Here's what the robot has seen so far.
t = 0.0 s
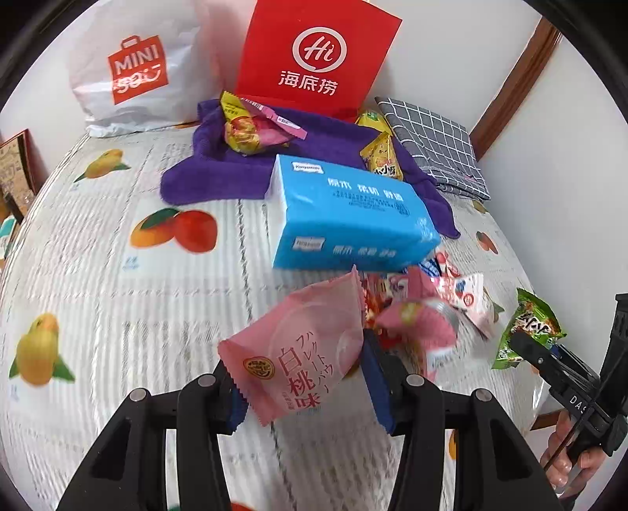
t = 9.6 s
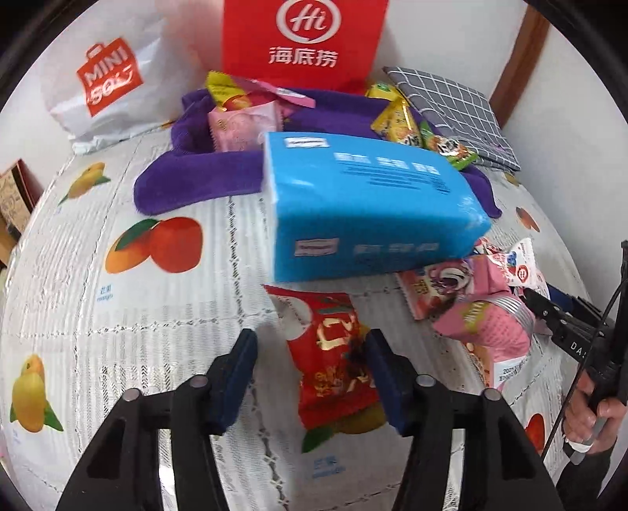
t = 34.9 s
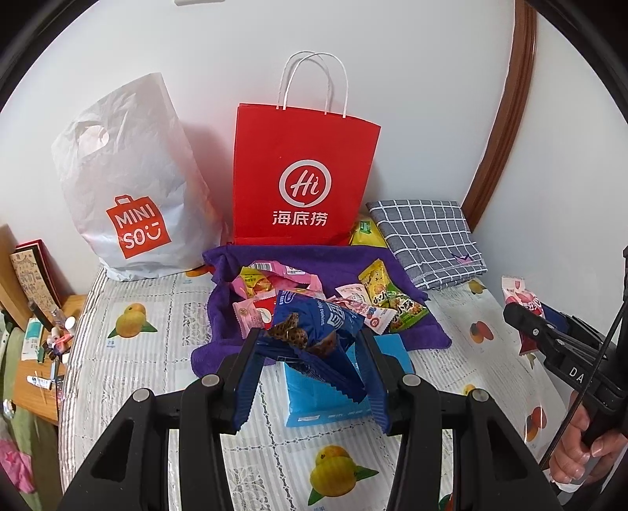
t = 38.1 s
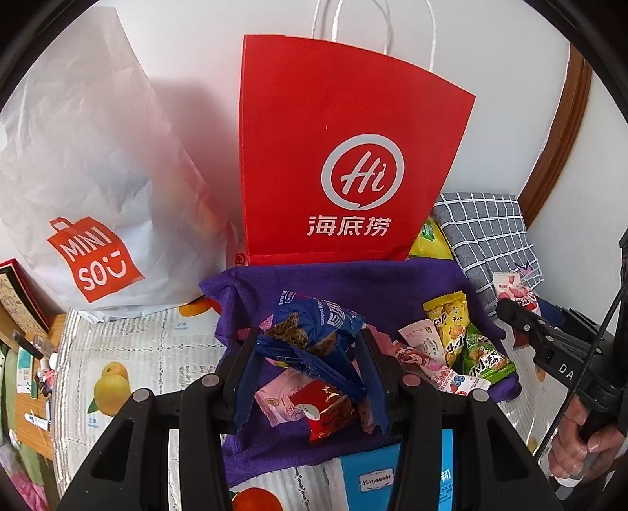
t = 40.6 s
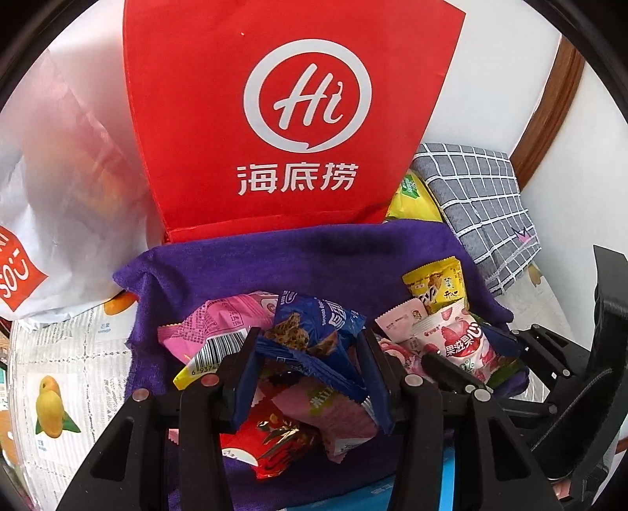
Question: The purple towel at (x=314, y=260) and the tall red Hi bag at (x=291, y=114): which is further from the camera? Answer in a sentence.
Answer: The purple towel is the farther one.

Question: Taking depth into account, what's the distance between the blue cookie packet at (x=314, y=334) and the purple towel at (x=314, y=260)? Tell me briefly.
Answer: Roughly 128 millimeters.

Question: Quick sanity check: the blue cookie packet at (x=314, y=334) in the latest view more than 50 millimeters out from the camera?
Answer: Yes.

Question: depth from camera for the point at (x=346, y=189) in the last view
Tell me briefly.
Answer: 198 millimeters, roughly.

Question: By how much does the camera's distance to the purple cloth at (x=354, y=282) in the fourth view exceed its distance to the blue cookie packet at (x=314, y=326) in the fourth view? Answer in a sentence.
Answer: Depth difference is 191 millimeters.

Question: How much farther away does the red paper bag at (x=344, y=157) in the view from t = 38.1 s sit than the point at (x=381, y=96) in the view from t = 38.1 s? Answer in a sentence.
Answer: The gap is 40 millimeters.

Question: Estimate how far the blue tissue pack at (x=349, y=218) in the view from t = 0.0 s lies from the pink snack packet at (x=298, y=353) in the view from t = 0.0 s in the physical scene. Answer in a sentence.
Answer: The distance is about 117 millimeters.

